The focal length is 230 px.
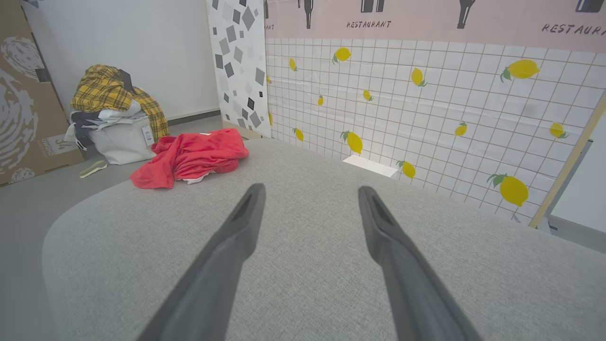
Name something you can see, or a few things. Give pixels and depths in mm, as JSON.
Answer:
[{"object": "lemon-print tiled wall", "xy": [426, 104], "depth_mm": 807}]

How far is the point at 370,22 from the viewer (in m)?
0.832

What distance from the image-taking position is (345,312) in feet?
0.751

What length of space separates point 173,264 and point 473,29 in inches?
35.83

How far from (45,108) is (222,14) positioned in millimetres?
1066

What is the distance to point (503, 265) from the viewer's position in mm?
275

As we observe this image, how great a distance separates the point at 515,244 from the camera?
0.309 m

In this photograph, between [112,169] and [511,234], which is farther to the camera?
[112,169]

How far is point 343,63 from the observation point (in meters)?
0.956

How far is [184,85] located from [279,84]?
1.050m

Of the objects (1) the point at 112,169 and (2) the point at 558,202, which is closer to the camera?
(2) the point at 558,202

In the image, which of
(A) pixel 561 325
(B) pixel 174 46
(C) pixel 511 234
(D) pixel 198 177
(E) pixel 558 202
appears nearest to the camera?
(A) pixel 561 325

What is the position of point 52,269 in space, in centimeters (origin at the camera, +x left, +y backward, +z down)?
(34.3, -30.2, 13.7)

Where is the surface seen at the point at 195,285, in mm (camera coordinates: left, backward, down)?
(29, -63, 32)

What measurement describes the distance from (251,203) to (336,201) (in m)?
0.295

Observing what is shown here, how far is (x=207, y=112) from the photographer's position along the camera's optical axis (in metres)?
2.057

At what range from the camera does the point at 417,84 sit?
2.631 feet

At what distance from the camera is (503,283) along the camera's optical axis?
0.253m
